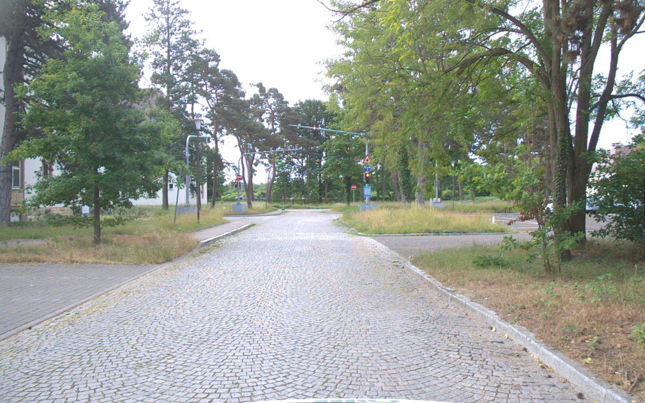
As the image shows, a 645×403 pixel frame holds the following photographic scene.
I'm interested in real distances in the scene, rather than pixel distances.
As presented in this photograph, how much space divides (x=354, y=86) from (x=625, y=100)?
7131mm

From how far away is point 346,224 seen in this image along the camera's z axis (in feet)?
114

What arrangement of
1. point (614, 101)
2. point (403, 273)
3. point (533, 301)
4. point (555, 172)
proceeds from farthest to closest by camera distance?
point (614, 101)
point (403, 273)
point (555, 172)
point (533, 301)

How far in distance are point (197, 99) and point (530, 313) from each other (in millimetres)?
53642

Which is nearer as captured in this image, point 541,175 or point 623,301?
point 623,301

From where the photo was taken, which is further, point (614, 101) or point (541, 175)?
point (614, 101)

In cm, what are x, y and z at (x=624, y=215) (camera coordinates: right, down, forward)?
(597, 34, 1092)

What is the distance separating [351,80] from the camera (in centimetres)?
1376

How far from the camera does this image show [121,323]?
718 cm

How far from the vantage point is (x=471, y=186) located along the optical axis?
9.67 m

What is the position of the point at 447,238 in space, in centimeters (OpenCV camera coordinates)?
(462, 149, 2095)

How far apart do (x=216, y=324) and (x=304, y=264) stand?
6332mm

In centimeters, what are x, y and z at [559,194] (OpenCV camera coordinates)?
(483, -7, 1131)

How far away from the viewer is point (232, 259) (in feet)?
47.9

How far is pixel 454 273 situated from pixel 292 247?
8576 millimetres

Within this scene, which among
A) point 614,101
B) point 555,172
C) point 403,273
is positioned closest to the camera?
point 555,172

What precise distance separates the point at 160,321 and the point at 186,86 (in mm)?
51489

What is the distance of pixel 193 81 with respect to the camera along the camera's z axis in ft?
189

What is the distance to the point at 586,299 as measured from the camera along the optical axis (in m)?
6.24

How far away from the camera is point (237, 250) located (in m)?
17.1

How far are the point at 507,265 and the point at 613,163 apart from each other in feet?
9.48

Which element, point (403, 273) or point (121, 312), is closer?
point (121, 312)

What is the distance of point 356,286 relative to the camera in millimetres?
9883
